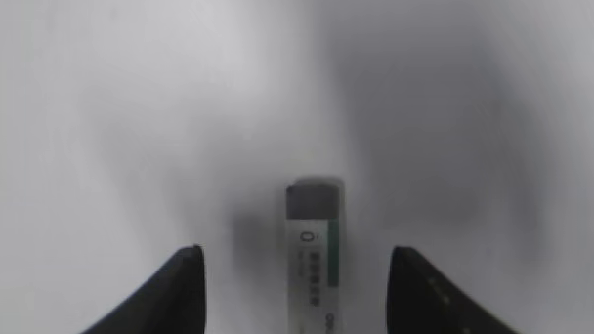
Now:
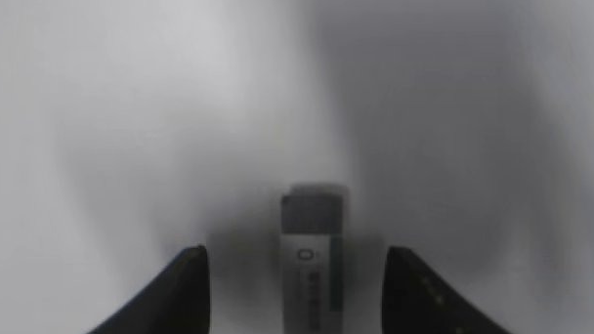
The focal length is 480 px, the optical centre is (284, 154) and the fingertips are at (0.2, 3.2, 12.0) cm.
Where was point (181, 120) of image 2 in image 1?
[201, 117]
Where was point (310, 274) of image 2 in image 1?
[311, 254]
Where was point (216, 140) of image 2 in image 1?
[231, 136]
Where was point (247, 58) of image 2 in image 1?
[261, 64]
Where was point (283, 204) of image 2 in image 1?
[288, 193]
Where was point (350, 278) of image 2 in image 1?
[345, 260]
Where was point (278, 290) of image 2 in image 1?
[284, 268]
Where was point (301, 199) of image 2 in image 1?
[303, 189]
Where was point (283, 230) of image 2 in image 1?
[288, 216]
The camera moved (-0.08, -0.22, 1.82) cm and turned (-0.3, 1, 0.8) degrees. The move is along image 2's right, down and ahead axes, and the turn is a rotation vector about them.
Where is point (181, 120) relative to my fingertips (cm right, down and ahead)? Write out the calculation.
Match in image 1: (201, 117)
Lens distortion: small
With the camera's turn undone = (201, 117) rotated by (0.3, -1, -0.8) degrees = (192, 116)
Parallax in x = 192 - 181 = 11 px
Pixels from centre = 192 - 284 = -92 px
Depth = (focal length × move right - pixels from centre × move ahead) / parallax = (480 × (-0.08) - (-92) × 1.82) / 11 = (-38.4 - (-167.44)) / 11 = 129.04 / 11 = 11.7 cm
Right of the camera = (x - centre x) × depth / focal length = (181 - 284) × 11.7 / 480 = -2.5 cm
Down from the camera = (y - centre y) × depth / focal length = (120 - 154) × 11.7 / 480 = -0.8 cm
From the fingertips = (right, down, depth) - fingertips = (-2.5, -0.8, 11.7) - (0.2, 3.2, 12.0) = (-2.7, -4.0, -0.3) cm
Is that point where the fingertips would close? no
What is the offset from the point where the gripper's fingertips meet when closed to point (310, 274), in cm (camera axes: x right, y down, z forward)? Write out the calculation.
Match in image 1: (311, 254)
Lens distortion: small
With the camera's turn undone = (311, 254) rotated by (0.3, -1, -0.8) degrees = (304, 251)
Parallax in y = 251 - 274 = -23 px
Pixels from centre = 251 - 154 = 97 px
Depth = (focal length × move down - pixels from centre × move ahead) / parallax = (480 × (-0.22) - 97 × 1.82) / (-23) = (-105.6 - 176.54) / (-23) = -282.14 / (-23) = 12.3 cm
Right of the camera = (x - centre x) × depth / focal length = (310 - 284) × 12.3 / 480 = 0.7 cm
Down from the camera = (y - centre y) × depth / focal length = (274 - 154) × 12.3 / 480 = 3.1 cm
From the fingertips = (right, down, depth) - fingertips = (0.7, 3.1, 12.3) - (0.2, 3.2, 12.0) = (0.5, -0.1, 0.3) cm
Is that point where the fingertips would close? yes
